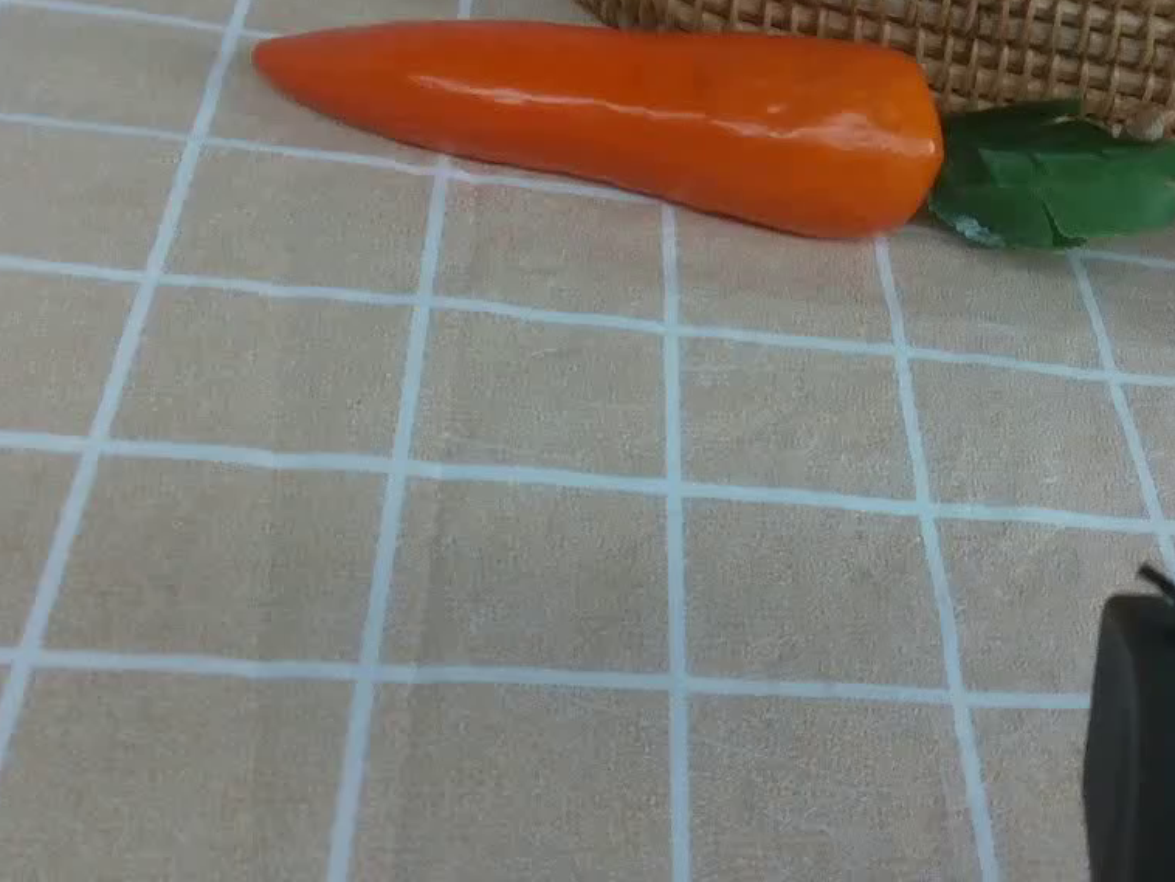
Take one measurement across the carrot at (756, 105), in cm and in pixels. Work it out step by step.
True size: about 4.1 cm
Endpoints: (744, 221), (764, 35)
Apparent size = sqrt((764 - 744)^2 + (221 - 35)^2) = 187 px
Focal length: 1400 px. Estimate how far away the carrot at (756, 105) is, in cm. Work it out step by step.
Distance = focal length * true size / apparent size = 1400 * 4.1 / 187 = 30.7 cm
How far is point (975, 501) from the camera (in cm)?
28.3
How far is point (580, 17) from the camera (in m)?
0.351
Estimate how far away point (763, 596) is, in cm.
25.2
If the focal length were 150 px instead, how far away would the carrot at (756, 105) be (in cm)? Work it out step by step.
Distance = focal length * true size / apparent size = 150 * 4.1 / 187 = 3.3 cm
